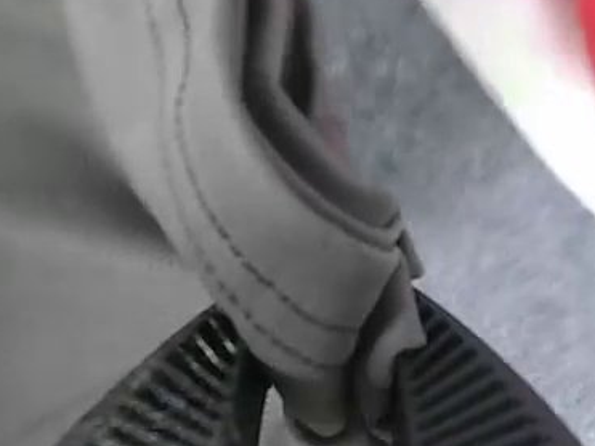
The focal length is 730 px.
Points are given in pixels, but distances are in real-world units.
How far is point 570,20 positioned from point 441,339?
0.105 m

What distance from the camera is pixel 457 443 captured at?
0.299 ft

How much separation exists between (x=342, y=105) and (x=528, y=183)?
6.0cm

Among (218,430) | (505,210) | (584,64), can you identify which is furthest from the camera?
(505,210)

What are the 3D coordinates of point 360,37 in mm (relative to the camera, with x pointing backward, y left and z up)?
(-212, -18, 55)

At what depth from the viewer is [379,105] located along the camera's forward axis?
214mm

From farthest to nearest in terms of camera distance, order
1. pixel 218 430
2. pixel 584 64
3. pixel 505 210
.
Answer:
pixel 505 210
pixel 584 64
pixel 218 430

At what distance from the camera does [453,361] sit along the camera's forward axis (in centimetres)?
10.6

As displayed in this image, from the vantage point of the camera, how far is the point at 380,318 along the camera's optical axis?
0.113 meters

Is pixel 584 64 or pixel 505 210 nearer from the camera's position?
pixel 584 64

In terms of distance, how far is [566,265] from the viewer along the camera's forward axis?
0.673ft

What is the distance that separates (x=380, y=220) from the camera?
10.7 centimetres

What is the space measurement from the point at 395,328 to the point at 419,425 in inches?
0.77

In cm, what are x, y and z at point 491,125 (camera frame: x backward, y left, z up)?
(-20.5, -5.6, 2.8)

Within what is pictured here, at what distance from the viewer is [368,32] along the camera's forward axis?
0.211m

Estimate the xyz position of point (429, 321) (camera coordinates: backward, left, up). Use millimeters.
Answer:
(-117, -21, -16)

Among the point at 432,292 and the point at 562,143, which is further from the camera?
the point at 432,292

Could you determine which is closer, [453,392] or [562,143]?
[453,392]

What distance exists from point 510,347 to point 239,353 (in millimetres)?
127

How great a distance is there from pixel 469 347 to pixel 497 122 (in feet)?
0.364

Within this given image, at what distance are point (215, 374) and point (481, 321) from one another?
0.421 ft

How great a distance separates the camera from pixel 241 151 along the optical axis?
0.102 m

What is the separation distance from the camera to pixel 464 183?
21.0 cm
